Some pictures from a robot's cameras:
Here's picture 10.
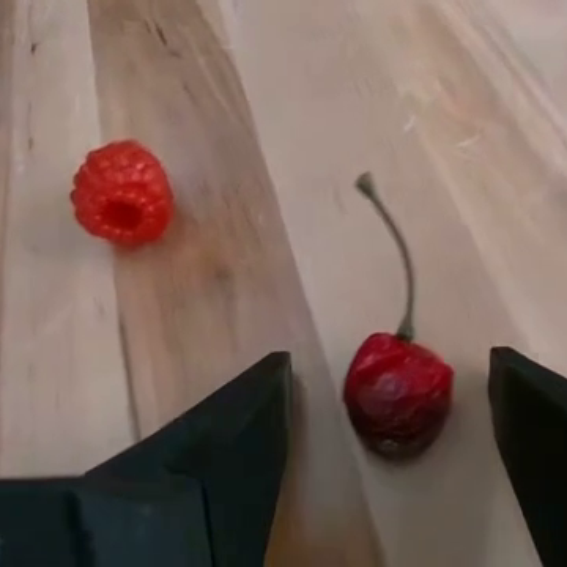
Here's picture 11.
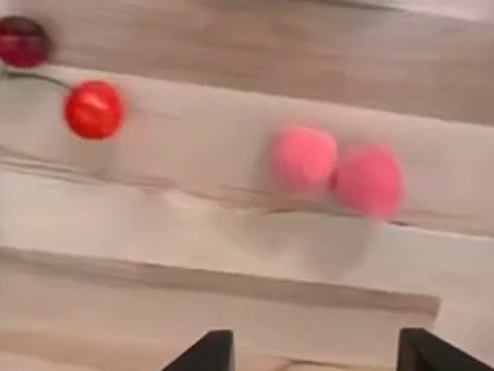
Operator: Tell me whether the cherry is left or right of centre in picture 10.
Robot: right
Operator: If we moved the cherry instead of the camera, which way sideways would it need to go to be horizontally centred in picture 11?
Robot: right
